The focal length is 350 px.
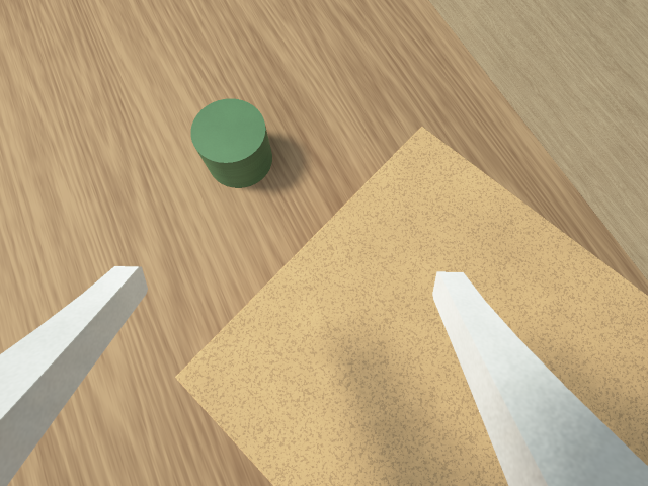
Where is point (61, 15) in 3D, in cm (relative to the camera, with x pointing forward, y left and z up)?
(32.6, 24.5, 21.2)

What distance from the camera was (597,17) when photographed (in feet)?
4.942

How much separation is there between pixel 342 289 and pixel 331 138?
5.87 inches

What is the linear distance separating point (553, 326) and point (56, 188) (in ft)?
1.175

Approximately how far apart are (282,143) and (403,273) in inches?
6.19

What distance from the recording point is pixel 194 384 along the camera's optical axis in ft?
0.593

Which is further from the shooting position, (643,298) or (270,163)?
(270,163)

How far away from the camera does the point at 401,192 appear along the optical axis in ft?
0.703

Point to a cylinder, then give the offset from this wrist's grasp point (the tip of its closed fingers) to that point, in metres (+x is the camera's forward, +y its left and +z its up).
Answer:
(233, 142), offset (0.142, 0.053, 0.081)

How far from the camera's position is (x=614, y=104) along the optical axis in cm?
137.7

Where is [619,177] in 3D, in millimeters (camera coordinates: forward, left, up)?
(1284, -1083, 240)

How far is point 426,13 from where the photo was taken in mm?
334

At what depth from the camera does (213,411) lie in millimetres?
177

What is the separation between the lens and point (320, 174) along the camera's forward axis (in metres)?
0.283

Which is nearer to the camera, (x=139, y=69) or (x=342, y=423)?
(x=342, y=423)

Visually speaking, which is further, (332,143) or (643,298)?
(332,143)

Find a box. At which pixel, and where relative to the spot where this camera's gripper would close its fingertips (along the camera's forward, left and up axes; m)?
[382, 347], offset (0.085, -0.041, -0.045)

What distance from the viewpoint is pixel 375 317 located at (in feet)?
0.631

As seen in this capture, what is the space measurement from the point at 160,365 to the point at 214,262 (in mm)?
78
